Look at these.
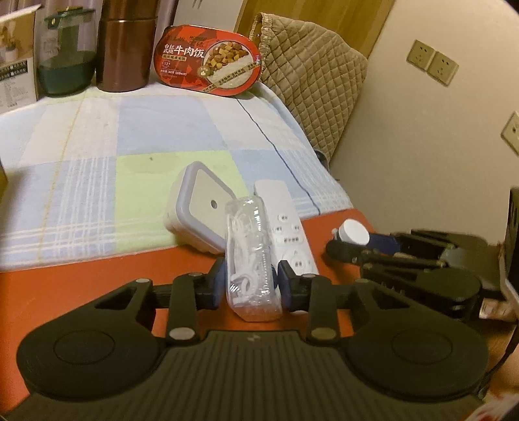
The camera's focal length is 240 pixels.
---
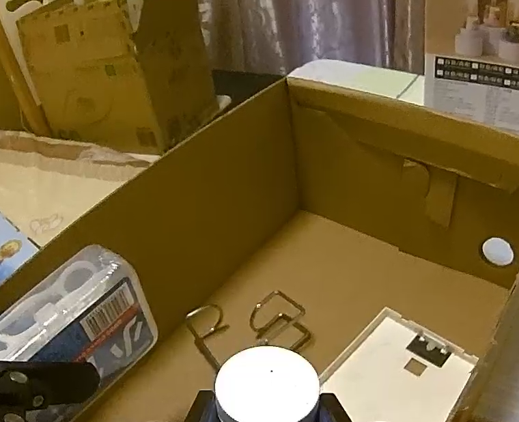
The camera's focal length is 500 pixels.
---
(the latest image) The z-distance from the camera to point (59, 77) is 1188 millimetres.
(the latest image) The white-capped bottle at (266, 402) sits 122 millimetres from the camera.
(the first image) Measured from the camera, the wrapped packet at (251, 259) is 132 millimetres away.
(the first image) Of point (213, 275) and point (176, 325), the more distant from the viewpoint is point (213, 275).
